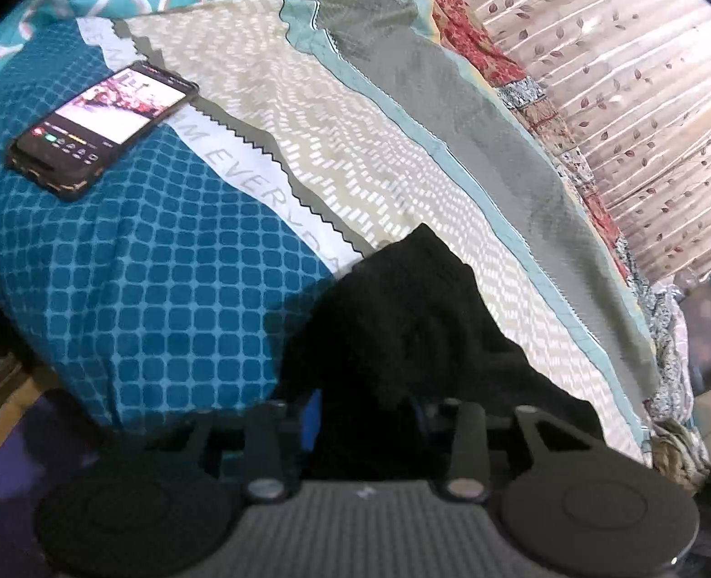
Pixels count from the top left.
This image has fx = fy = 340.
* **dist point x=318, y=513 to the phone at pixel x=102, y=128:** 9.4 inches
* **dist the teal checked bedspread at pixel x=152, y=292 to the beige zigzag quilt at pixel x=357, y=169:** 8.5 inches
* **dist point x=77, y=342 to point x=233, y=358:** 3.1 inches
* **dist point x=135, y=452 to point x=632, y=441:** 33.4 inches
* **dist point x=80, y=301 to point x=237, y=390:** 3.5 inches
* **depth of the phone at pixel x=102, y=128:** 6.1 inches
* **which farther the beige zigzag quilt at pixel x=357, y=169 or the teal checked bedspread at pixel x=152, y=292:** The beige zigzag quilt
